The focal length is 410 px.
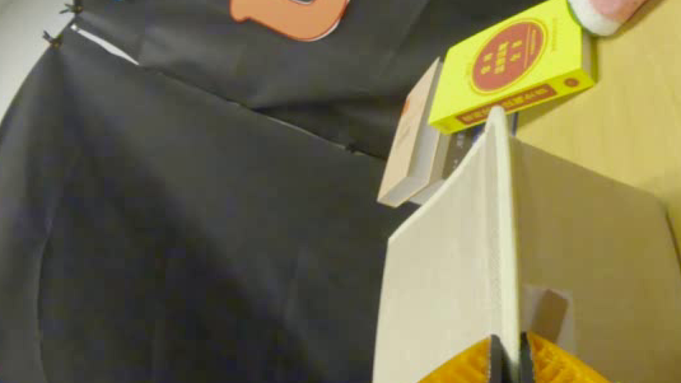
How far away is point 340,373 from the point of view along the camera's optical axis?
1.032 m

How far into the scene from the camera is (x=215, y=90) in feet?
3.863

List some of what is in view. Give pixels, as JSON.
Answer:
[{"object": "box lid", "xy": [500, 248]}]

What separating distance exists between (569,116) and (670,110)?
171 mm

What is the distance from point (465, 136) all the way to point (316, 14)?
521 millimetres

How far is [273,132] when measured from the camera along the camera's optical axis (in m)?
1.149

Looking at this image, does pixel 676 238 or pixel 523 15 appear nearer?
pixel 676 238

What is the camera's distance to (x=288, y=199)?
1.116 m

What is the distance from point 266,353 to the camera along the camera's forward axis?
41.03 inches

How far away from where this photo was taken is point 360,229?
1.110 meters

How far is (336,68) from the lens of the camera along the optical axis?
98.0cm

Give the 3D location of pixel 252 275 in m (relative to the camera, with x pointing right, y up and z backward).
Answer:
(-0.255, -0.252, -1.075)

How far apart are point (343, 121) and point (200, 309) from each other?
2.380 ft

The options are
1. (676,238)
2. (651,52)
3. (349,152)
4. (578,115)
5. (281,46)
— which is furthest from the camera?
(349,152)

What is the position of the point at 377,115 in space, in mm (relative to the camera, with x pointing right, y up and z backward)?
(93, 227, -1066)

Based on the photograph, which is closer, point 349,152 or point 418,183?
point 418,183

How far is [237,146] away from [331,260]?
432 mm

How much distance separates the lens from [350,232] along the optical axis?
110.7 centimetres
